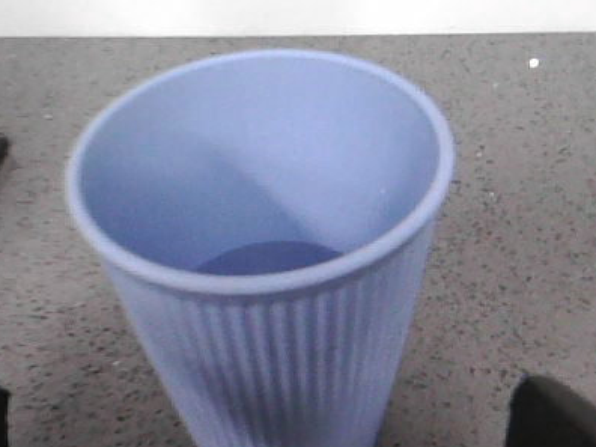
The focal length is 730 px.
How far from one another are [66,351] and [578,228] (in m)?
0.198

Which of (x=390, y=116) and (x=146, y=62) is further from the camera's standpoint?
(x=146, y=62)

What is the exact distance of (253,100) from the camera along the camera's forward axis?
19.2 cm

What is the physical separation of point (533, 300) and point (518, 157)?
3.27 inches

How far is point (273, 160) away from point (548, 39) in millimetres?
246

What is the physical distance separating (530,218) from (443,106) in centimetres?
8.3

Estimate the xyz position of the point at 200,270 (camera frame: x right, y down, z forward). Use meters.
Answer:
(-0.025, 0.012, 0.190)

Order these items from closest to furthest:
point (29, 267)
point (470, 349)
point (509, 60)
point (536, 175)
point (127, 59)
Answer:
1. point (470, 349)
2. point (29, 267)
3. point (536, 175)
4. point (509, 60)
5. point (127, 59)

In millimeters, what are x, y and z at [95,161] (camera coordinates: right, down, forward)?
(-45, -14, 163)

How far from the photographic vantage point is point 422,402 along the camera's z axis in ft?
0.772

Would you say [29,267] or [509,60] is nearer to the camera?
[29,267]

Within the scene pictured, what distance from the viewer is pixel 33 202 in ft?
1.055

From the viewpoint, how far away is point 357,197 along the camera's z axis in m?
0.195

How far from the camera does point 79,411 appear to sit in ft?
0.783

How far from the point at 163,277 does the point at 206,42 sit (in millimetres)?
305

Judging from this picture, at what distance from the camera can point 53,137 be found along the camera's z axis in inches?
13.99

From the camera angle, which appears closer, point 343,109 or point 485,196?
point 343,109

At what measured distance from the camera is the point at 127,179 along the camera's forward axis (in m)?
0.170

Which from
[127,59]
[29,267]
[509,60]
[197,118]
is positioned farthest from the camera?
[127,59]

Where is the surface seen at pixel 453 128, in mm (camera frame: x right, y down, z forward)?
(71, -43, 341)

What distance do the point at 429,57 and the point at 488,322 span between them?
0.174 meters

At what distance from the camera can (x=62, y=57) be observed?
41.0 cm

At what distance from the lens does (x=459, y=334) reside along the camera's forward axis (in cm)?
25.5
